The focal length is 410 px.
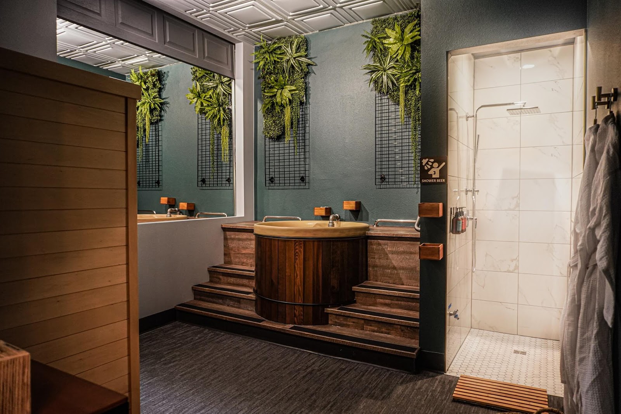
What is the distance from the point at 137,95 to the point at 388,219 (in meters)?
2.94

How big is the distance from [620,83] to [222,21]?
150 inches

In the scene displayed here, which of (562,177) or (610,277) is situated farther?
(562,177)

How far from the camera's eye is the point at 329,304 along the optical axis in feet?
11.1

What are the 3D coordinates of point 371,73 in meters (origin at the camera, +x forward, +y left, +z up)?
(4.28, -0.63, 1.39)

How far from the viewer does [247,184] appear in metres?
4.93

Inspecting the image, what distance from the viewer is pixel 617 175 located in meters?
1.56

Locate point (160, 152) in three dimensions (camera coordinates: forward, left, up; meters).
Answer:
(5.06, 1.85, 0.67)

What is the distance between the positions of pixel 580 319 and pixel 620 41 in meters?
1.09

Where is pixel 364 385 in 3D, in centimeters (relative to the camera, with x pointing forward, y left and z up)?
(267, -35, -116)

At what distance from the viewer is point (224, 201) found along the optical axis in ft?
16.2

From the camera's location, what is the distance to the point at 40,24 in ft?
8.96

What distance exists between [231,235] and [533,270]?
300 cm

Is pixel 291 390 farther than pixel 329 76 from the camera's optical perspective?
No

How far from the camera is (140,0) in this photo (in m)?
3.70

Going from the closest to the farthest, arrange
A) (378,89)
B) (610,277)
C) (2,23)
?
(610,277) < (2,23) < (378,89)

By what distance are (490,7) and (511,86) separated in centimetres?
118

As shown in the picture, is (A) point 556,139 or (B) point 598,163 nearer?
(B) point 598,163

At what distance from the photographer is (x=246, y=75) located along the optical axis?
4875 millimetres

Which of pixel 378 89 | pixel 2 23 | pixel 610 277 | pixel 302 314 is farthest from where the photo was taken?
pixel 378 89

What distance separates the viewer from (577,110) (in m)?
3.28

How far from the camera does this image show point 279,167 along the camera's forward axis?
4.89 metres

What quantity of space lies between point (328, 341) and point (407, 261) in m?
0.98
